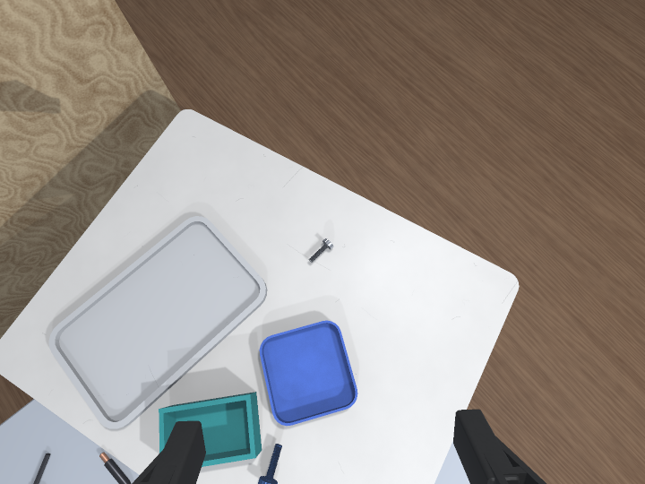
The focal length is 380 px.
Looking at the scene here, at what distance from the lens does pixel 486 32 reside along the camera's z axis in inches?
51.64

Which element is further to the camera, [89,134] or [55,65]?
[89,134]

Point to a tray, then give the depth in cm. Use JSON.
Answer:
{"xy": [307, 373], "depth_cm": 42.1}

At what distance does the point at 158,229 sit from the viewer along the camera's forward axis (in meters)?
0.477

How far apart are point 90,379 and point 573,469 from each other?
1.068 m

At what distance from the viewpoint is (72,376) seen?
0.418m

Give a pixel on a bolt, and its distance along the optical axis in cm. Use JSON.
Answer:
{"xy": [271, 467], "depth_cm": 38.6}

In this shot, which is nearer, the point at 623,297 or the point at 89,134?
the point at 89,134

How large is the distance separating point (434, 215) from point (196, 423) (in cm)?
107.2

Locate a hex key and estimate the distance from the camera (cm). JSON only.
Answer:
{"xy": [42, 469], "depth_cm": 39.8}

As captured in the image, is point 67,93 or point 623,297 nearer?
point 67,93

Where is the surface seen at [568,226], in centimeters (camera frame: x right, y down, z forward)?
(70.4, -4.5, 110.3)

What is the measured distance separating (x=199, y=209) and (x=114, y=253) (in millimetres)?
114

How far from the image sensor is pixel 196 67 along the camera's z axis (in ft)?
4.243

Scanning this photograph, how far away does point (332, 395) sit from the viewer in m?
0.413

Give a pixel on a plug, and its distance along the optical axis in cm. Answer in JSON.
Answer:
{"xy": [115, 470], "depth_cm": 39.4}

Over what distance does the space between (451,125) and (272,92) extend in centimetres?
58.3

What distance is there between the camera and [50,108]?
0.569 meters

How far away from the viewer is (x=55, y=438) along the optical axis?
41.1 centimetres

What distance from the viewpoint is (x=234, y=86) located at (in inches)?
49.91

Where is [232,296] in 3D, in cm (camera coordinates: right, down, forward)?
(-10.5, 6.3, 44.7)
